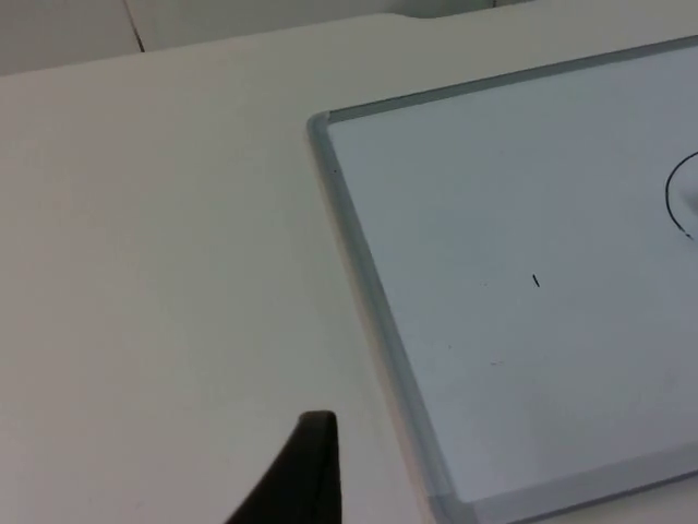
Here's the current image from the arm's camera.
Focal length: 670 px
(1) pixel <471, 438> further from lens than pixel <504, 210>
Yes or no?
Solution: No
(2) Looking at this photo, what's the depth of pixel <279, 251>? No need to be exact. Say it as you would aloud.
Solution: Fifty-one centimetres
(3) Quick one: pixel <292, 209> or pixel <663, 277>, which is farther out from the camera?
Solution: Pixel <292, 209>
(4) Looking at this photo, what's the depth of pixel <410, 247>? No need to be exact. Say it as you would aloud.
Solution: Fifty-one centimetres
